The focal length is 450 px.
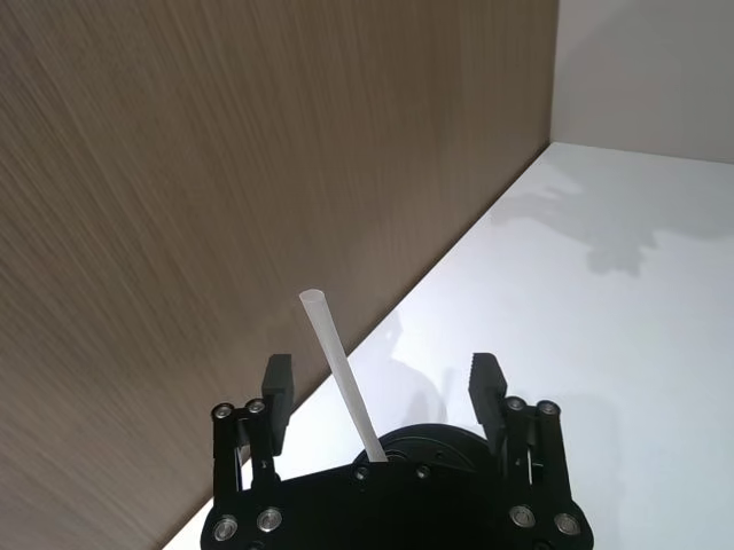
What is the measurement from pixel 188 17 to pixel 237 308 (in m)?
0.173

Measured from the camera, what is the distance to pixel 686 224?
0.481 metres

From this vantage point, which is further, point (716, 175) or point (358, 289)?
point (716, 175)

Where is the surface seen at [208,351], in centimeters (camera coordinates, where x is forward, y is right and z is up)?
(29.8, -10.4, -4.9)

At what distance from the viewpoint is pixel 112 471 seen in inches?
10.61

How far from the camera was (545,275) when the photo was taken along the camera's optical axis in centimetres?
45.8

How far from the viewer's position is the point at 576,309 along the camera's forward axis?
16.41 inches

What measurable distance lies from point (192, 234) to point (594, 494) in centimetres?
30.3

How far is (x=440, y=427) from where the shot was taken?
229 millimetres

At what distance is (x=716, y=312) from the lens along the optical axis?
1.268 feet

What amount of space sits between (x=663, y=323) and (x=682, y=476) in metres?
0.140

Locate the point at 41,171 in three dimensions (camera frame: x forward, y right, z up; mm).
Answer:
(196, -142, 47)

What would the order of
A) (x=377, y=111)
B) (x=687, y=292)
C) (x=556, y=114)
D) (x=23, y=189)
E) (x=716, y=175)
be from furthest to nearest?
1. (x=556, y=114)
2. (x=716, y=175)
3. (x=687, y=292)
4. (x=377, y=111)
5. (x=23, y=189)

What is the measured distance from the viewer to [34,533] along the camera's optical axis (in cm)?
24.4

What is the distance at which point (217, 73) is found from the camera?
24.5 cm

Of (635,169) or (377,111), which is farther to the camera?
(635,169)

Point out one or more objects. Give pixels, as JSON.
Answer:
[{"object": "straw", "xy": [341, 372]}]

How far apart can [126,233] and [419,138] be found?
268 mm
